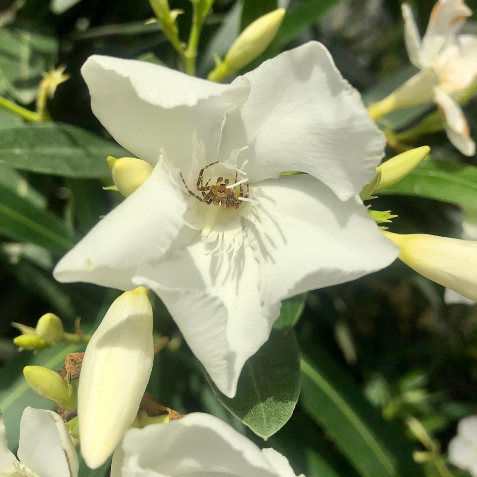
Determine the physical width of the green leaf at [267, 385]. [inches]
I'd estimate 0.6 in.
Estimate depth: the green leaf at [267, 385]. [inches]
Around 4.2 in.
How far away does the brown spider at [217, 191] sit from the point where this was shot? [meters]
It's 0.109 m away.
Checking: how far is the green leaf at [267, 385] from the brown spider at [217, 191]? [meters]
It's about 0.032 m.
